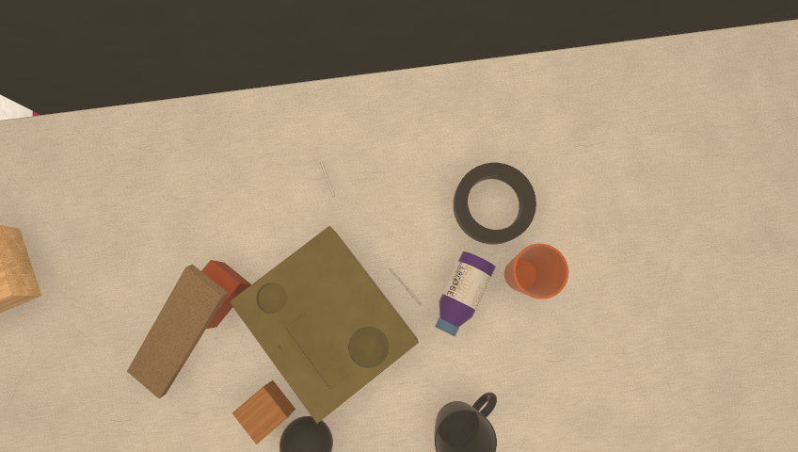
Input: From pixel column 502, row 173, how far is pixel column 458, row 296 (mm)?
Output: 181
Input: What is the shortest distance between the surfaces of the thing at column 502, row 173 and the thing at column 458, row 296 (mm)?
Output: 25
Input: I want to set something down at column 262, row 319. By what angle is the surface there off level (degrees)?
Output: 0
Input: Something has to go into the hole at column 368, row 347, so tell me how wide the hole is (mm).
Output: 50
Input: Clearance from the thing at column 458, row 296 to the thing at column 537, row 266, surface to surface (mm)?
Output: 15
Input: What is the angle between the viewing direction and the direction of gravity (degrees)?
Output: 8
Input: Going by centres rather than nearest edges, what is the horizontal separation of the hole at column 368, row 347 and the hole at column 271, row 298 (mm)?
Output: 134
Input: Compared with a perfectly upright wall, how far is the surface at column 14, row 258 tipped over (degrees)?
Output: 0
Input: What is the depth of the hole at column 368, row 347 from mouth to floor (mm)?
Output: 17
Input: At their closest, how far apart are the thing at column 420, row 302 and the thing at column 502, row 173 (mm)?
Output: 110
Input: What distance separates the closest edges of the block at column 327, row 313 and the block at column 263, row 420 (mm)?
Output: 31
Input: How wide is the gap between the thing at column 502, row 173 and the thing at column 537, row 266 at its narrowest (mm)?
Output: 23
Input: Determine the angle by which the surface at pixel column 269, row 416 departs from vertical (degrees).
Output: 90
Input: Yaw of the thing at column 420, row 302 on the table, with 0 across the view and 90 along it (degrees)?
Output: 49
